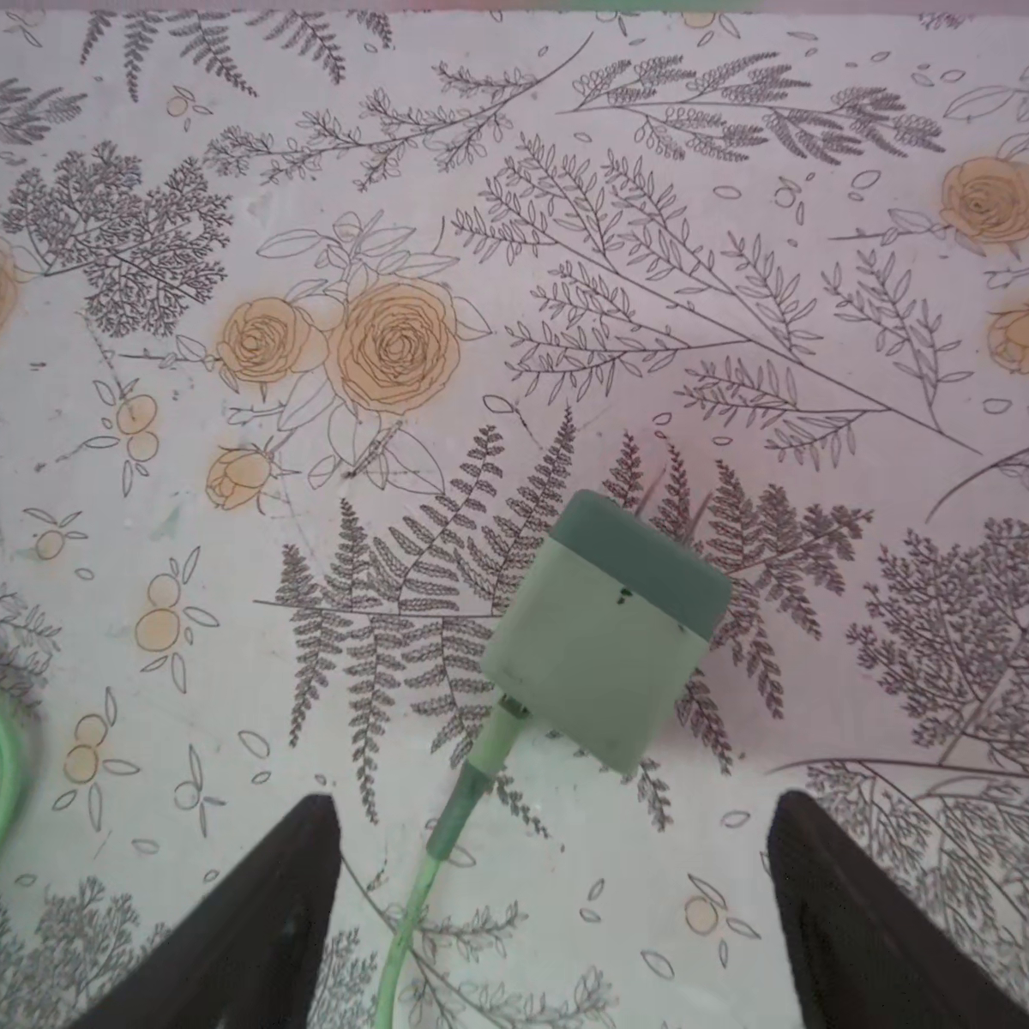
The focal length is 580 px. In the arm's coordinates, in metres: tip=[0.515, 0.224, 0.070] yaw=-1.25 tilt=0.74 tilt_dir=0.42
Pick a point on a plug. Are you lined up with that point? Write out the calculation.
Plug: at (596, 648)
Going straight down, the gripper lands at: (567, 776)
Error right in the picture ≈ 0.008 m
Error up in the picture ≈ 0.028 m
Picture right, in the arm's axes = (cos(yaw), sin(yaw)) = (cos(-1.25), sin(-1.25)) = (0.315, -0.949)
Picture up, in the arm's axes = (-sin(yaw), cos(yaw)) = (0.949, 0.315)
Move = error right · picture right + error up · picture up = 0.008 · (0.315, -0.949) + 0.028 · (0.949, 0.315) = (0.029, 0.001) m
Target = tip + move = (0.515, 0.224) + (0.029, 0.001) = (0.544, 0.225) m
Distance to move = √(0.029² + 0.001²) = 0.029 m
Lined up (within 0.02 m)? 0.029 ≥ 0.02, so no
